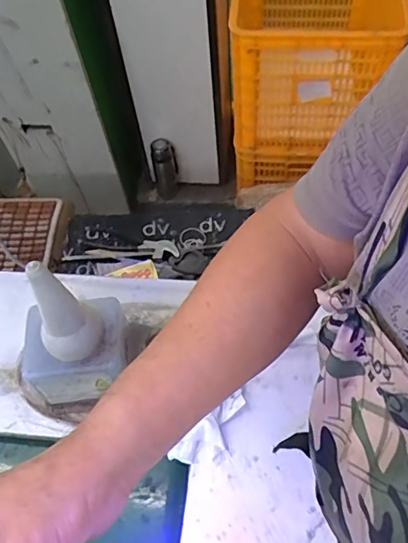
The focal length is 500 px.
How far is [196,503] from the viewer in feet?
1.988

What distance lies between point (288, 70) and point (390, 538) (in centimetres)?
114.4

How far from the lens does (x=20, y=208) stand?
1.167 metres

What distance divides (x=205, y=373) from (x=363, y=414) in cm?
11.1

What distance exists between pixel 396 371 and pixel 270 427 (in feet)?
1.385

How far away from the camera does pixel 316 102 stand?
1275 millimetres

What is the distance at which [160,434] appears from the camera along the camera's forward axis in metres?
0.332

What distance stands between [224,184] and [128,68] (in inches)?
21.04

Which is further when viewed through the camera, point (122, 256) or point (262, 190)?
point (262, 190)

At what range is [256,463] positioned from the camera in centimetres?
62.6

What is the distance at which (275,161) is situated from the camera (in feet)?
4.730

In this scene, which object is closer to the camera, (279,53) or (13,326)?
(13,326)

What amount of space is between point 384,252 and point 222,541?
1.521 ft

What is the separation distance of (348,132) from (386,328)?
133 millimetres

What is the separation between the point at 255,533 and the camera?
1.918 ft

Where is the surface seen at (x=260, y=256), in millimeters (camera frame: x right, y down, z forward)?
(44, -11, 384)

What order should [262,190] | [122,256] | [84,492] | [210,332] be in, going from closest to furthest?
[84,492] < [210,332] < [122,256] < [262,190]

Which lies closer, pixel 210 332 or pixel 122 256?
pixel 210 332

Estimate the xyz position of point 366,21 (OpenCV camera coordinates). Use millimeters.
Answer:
(510, -782, 1564)

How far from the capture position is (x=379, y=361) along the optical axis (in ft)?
0.877

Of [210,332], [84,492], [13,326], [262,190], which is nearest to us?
[84,492]

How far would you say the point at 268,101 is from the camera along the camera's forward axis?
1.291 metres

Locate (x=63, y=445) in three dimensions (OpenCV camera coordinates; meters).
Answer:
(-0.085, 0.106, 0.303)
